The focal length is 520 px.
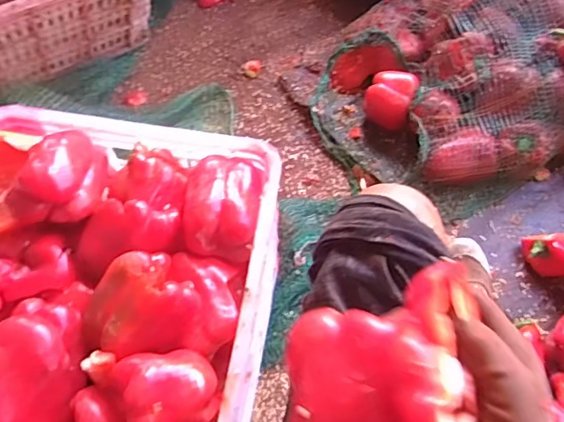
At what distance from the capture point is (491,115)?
0.85 metres

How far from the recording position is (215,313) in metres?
0.53

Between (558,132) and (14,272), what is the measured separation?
0.81 m

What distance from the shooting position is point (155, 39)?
3.607 ft

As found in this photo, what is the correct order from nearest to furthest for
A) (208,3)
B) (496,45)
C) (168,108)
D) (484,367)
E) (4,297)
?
(484,367) → (4,297) → (496,45) → (168,108) → (208,3)

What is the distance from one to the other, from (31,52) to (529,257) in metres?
0.90

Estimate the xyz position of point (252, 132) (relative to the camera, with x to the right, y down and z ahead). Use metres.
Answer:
(-0.054, -0.154, 0.996)

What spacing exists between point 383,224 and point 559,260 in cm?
52.4

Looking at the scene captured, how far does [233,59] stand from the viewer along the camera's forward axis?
3.538ft

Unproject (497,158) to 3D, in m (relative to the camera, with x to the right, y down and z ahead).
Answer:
(0.369, -0.091, 0.854)

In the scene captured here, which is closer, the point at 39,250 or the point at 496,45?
the point at 39,250

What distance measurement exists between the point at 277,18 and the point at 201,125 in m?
0.37

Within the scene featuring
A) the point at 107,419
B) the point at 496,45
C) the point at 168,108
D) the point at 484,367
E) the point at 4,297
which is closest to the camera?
the point at 484,367

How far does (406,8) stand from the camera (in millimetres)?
969

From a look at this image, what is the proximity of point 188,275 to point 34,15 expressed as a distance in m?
0.52

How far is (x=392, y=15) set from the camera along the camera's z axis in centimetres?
97.5

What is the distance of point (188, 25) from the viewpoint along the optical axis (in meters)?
1.12

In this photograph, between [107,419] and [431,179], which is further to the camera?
[431,179]

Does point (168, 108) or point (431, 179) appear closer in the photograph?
point (431, 179)

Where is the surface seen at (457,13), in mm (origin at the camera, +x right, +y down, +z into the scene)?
(316, -356, 888)

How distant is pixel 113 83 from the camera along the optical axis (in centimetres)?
102.4

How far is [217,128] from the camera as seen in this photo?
3.182ft

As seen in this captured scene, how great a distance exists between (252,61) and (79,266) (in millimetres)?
617
